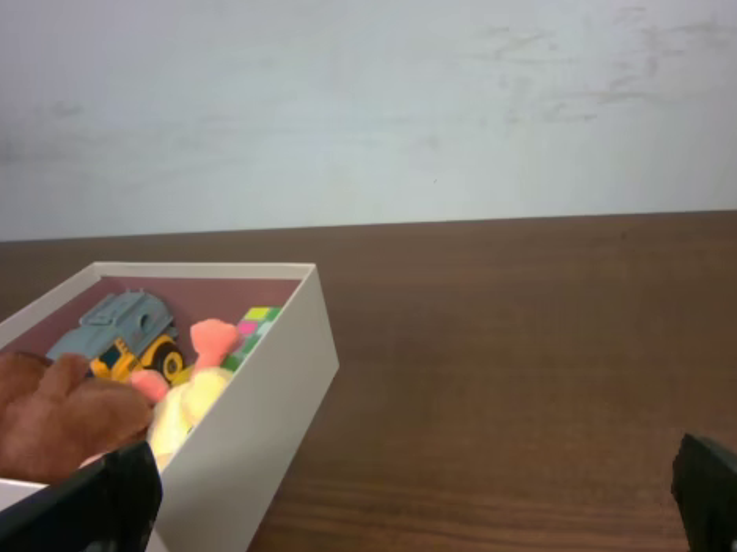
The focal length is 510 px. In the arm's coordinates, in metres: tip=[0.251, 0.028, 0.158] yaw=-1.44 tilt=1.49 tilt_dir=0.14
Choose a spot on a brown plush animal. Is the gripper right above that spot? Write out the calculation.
Brown plush animal: at (33, 417)
Spot straight below the gripper: below the picture
Offset right in the picture ≈ -0.212 m
Offset up in the picture ≈ 0.134 m
Picture right, in the arm's axes = (cos(yaw), sin(yaw)) = (cos(-1.44), sin(-1.44)) = (0.130, -0.991)
Picture up, in the arm's axes = (-sin(yaw), cos(yaw)) = (0.991, 0.130)
Move = offset right × picture right + offset up × picture up = -0.212 × (0.130, -0.991) + 0.134 × (0.991, 0.130) = (0.105, 0.228) m
Target = tip + move = (0.251, 0.028) + (0.105, 0.228) = (0.356, 0.256) m
Length of the move = √(0.105² + 0.228²) = 0.251 m
Lined up (within 0.02 m)? 0.251 ≥ 0.02, so no
